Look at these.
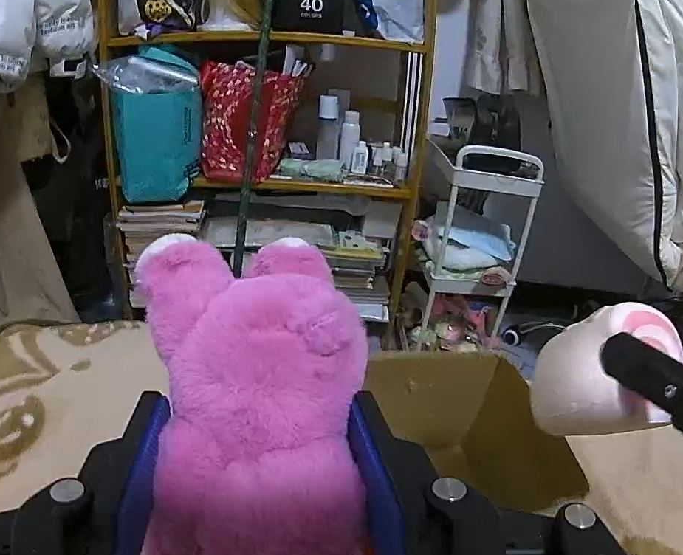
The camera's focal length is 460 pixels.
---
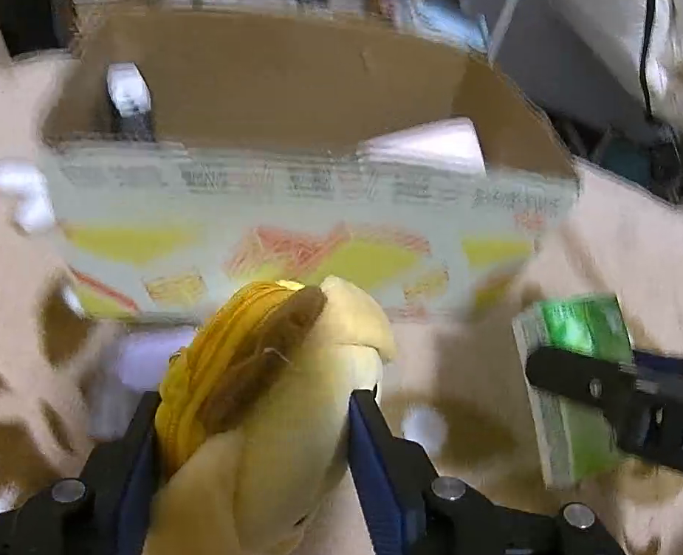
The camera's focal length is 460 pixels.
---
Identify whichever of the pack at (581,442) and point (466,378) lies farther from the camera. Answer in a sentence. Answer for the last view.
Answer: I think point (466,378).
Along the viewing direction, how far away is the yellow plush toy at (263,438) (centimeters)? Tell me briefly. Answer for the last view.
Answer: 9.8 cm from the camera.
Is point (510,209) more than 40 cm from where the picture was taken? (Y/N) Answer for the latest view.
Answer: N
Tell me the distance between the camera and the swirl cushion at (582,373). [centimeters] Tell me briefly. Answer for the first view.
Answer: About 16.9 cm.
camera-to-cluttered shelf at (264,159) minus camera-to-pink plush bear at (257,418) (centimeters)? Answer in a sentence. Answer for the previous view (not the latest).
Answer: The gap is 84.8 cm.
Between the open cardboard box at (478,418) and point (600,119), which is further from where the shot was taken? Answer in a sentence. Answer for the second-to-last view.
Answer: Point (600,119) is farther.
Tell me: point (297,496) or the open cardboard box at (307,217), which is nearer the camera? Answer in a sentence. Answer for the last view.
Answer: It's point (297,496).
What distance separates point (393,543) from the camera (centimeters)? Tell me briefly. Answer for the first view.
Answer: Around 7.1 cm.
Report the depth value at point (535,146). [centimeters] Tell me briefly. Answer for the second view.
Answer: Approximately 23.8 cm.
